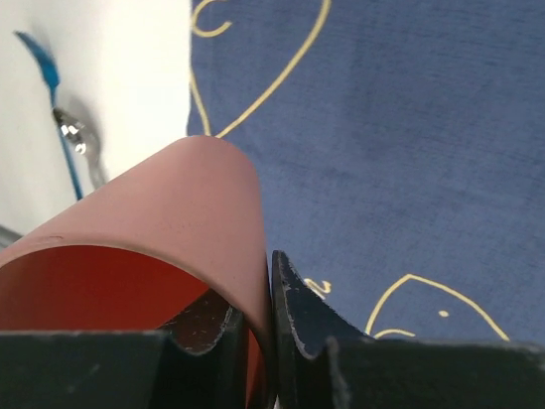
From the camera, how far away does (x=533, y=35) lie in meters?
0.22

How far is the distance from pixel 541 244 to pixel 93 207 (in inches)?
11.23

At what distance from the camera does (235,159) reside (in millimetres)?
198

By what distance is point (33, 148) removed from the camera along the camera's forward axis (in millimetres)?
462

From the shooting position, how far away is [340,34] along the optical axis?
10.27 inches

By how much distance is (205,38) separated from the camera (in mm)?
302

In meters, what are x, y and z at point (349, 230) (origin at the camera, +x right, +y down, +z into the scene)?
(0.065, 0.022, 0.325)

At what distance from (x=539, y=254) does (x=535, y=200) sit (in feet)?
0.14

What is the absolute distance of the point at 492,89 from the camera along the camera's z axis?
0.780 feet

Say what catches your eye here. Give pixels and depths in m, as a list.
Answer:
- pink cup [154,220]: 0.101 m

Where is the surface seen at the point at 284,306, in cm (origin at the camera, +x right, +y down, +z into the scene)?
(0.3, 2.4, 9.0)

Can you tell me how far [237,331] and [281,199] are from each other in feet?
0.87

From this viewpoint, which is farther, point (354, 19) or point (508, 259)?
point (508, 259)

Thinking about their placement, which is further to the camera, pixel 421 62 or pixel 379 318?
pixel 379 318

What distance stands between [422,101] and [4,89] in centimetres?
44.5

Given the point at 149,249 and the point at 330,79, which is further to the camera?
the point at 330,79

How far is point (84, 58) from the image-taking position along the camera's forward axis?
1.196 ft

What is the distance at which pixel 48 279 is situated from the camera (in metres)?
0.13
